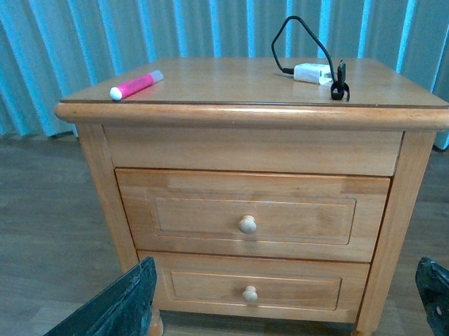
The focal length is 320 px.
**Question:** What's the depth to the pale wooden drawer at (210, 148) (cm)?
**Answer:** 40.1 centimeters

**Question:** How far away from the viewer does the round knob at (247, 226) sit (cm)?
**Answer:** 44.1 centimeters

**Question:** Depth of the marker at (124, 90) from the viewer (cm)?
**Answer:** 38.4 centimeters

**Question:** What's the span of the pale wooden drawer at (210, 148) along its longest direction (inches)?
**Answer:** 14.4 inches

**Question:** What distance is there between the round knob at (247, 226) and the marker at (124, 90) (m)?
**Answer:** 0.235 meters

